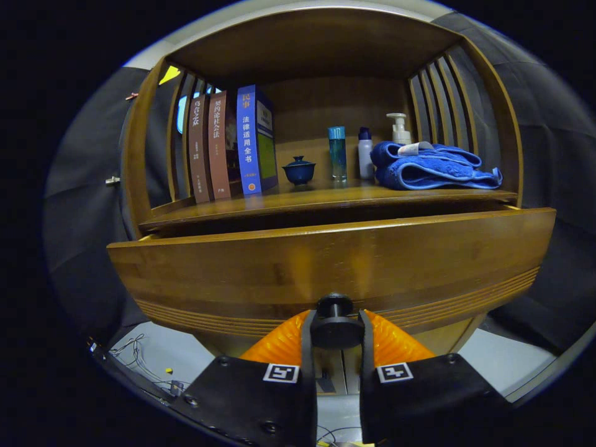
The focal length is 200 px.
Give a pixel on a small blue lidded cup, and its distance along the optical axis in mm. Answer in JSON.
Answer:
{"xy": [299, 169], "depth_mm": 414}

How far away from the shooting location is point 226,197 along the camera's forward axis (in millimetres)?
394

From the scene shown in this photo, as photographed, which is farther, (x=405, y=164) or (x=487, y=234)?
(x=405, y=164)

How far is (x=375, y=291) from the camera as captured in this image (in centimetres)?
13.7

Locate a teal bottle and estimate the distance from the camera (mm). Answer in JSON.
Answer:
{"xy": [337, 153], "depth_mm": 416}

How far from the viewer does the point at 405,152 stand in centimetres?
22.8

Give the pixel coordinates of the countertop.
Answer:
[310,202]

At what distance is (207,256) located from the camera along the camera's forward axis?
0.146 m

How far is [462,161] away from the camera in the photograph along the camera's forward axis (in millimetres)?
202

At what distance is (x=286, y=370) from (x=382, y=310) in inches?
4.29

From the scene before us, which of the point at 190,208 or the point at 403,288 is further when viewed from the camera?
the point at 190,208

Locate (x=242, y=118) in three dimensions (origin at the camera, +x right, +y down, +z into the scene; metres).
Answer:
(-0.122, -0.238, 0.345)

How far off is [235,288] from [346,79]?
631 mm

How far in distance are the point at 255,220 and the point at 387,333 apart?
159mm

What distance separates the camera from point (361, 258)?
13.0 cm

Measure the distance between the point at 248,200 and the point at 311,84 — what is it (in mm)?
458

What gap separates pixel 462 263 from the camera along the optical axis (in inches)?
4.82

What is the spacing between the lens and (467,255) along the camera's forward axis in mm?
120

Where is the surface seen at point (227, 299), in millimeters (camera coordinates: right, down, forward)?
(-63, 71, 155)

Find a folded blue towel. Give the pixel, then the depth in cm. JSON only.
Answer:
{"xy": [433, 167], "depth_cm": 20.5}

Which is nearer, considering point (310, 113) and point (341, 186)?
point (341, 186)

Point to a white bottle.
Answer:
(366, 154)

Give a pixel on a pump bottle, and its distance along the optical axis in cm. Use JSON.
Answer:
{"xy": [400, 128], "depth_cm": 38.0}
